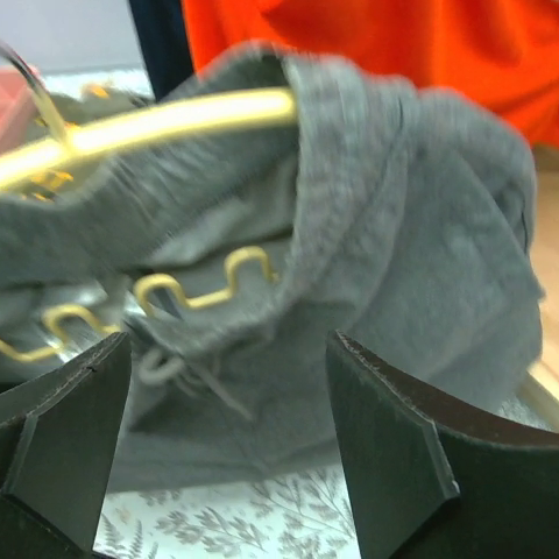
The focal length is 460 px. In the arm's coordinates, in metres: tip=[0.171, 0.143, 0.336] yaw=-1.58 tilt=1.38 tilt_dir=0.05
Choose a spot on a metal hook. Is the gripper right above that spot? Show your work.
Metal hook: at (51, 117)
Spot straight below the gripper: (312, 454)
Error right in the picture ≈ -0.041 m
Error up in the picture ≈ 0.057 m
Picture right, in the arm's axes = (cos(yaw), sin(yaw)) = (cos(-1.58), sin(-1.58)) = (-0.009, -1.000)
Picture up, in the arm's axes = (-sin(yaw), cos(yaw)) = (1.000, -0.009)
Move = error right * picture right + error up * picture up = -0.041 * (-0.009, -1.000) + 0.057 * (1.000, -0.009) = (0.057, 0.040) m
New position = tip + move = (0.171, 0.143) + (0.057, 0.040) = (0.228, 0.183) m
Distance to move = sqrt(0.057^2 + 0.040^2) = 0.070 m
Lined up (within 0.02 m)? 0.070 >= 0.02, so no
